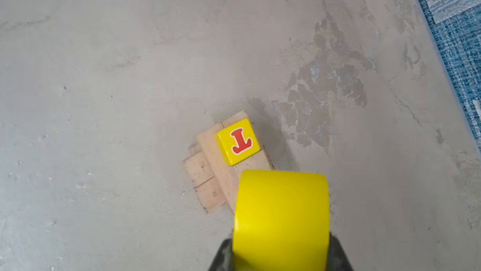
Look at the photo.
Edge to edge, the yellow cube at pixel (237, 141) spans 3 cm.
